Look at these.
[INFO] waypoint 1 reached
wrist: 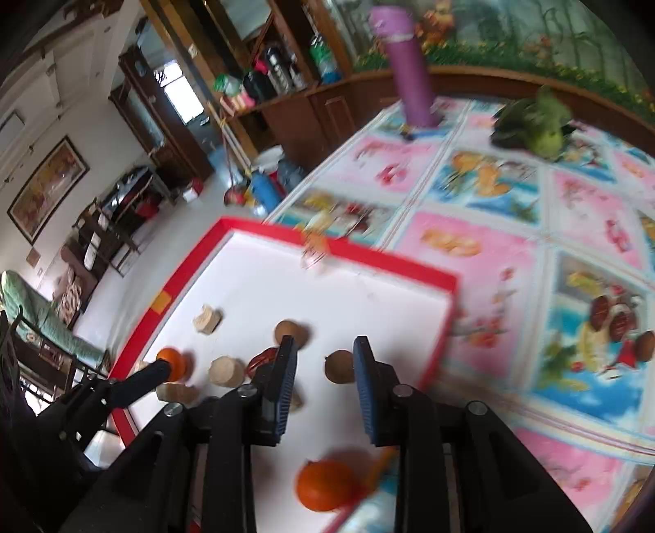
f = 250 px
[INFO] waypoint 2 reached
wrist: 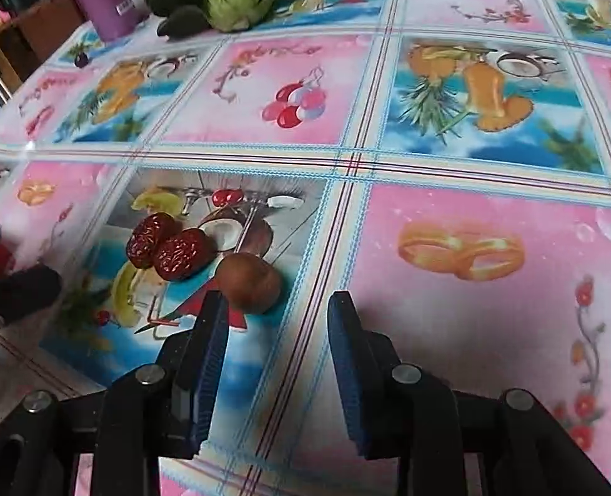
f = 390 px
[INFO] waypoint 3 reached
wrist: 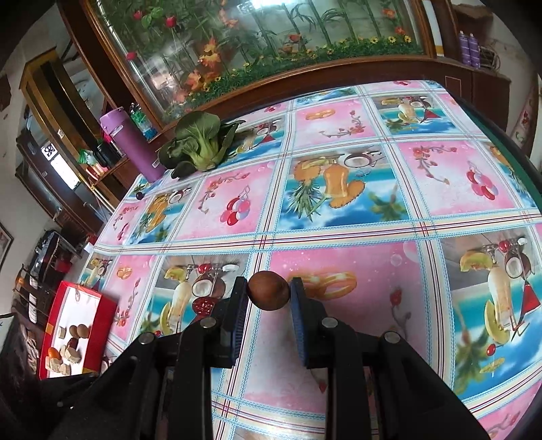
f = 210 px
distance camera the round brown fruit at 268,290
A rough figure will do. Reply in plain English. The camera is separated from the round brown fruit at 268,290 by 0.11 m.
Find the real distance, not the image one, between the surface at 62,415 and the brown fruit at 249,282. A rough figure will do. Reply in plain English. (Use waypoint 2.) Straight-line distance, the surface at 62,415 to the brown fruit at 249,282: 0.09 m.
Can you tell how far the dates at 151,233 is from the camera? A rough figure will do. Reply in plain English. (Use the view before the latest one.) The depth of the dates at 151,233 is 0.18 m.
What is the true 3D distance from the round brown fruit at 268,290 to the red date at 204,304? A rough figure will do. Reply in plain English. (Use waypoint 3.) The estimated distance from the red date at 204,304 to the round brown fruit at 268,290 is 0.10 m.
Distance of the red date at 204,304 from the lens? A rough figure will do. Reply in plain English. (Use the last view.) The red date at 204,304 is at a depth of 0.18 m.
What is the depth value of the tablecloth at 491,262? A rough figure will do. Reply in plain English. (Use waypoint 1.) The estimated depth of the tablecloth at 491,262 from the camera is 0.17 m.
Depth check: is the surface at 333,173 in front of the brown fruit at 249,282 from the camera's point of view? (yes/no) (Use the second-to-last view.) no
